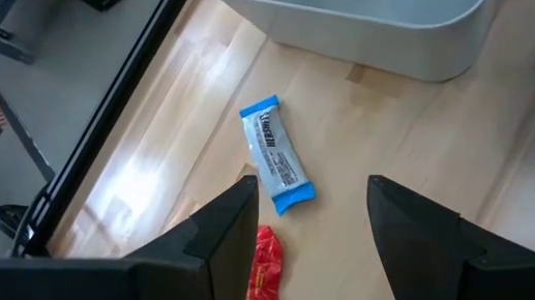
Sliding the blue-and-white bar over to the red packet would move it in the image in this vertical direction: down.
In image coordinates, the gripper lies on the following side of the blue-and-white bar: right.
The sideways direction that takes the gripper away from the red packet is right.
